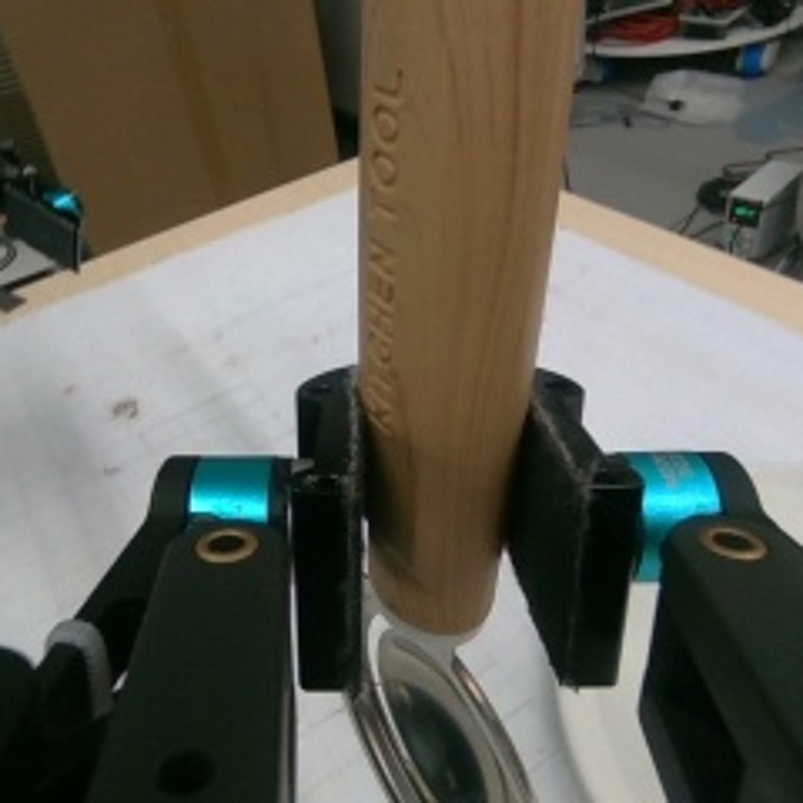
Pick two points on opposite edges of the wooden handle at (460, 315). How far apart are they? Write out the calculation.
Physical size ~ 2.1 cm
Endpoints: (362, 311), (539, 319)
Size in pixels = sqrt((539 - 362)**2 + (319 - 311)**2) = 177 px
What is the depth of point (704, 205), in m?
1.830
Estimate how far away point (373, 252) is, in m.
0.083
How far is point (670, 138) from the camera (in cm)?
218.5
